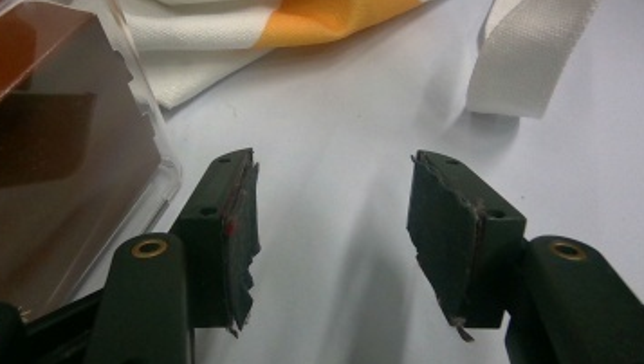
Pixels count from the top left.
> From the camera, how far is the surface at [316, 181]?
In camera coordinates, the surface at [316, 181] has a depth of 5.3 in.
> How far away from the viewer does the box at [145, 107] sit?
The camera's distance to the box at [145, 107] comes out to 4.0 in.
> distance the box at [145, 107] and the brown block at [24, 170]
The distance from the box at [145, 107] to the brown block at [24, 170] is 1.4 in.
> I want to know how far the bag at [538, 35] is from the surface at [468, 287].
Straight-line distance, the bag at [538, 35] to the surface at [468, 287]: 3.1 in.
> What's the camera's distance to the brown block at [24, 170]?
The distance from the camera to the brown block at [24, 170] is 3.0 in.
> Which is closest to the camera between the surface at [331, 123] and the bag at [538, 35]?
Of the bag at [538, 35] and the surface at [331, 123], the one nearer the lens is the bag at [538, 35].
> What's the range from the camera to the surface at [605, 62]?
In this image, the depth of the surface at [605, 62] is roughly 7.0 in.
